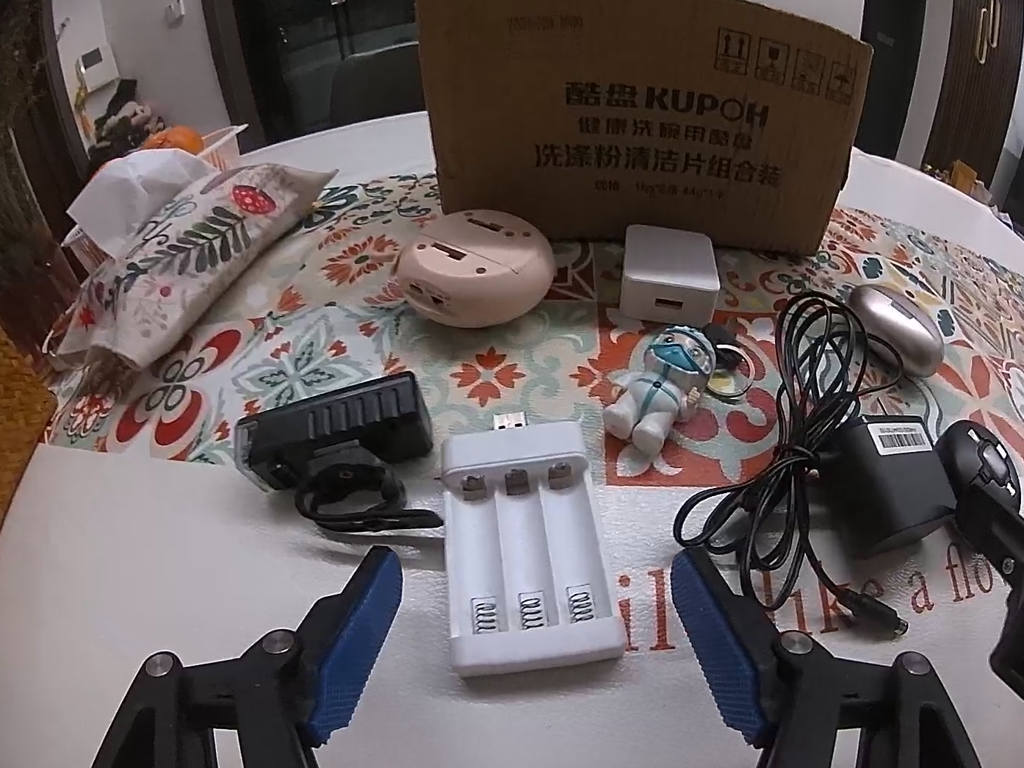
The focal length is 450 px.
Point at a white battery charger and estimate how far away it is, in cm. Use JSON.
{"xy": [533, 601], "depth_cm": 11.6}
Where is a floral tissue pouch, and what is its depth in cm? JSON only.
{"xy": [247, 199], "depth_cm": 22.9}
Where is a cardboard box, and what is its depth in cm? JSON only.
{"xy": [586, 106], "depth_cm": 16.7}
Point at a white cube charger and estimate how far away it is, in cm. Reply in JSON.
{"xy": [668, 275], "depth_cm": 17.9}
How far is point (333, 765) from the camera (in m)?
0.10
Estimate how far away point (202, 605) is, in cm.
12.2
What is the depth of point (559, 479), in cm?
13.8
